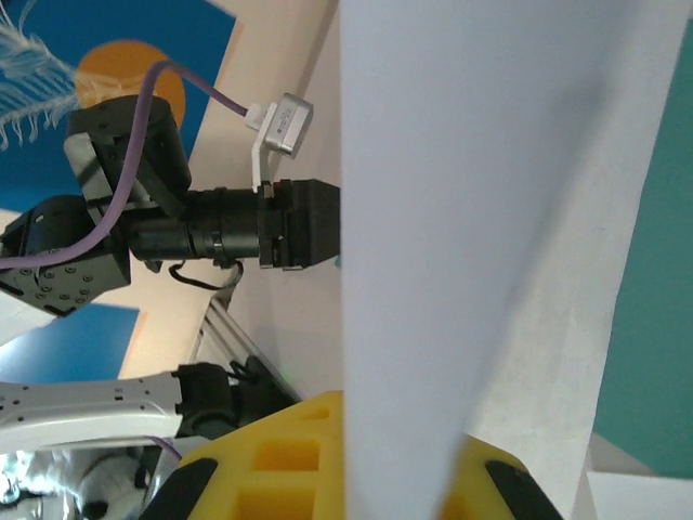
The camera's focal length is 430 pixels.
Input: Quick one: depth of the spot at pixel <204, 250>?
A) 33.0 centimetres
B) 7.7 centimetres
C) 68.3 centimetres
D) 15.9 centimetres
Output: A)
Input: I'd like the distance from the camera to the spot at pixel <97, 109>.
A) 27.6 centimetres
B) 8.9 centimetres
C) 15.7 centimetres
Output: A)
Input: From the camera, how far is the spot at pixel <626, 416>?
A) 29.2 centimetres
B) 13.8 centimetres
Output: A)
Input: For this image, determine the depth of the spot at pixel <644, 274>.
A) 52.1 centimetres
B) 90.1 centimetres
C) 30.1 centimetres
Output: C)
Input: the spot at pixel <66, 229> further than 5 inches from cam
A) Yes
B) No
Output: A)
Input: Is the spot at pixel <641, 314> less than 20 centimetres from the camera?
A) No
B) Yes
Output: A)
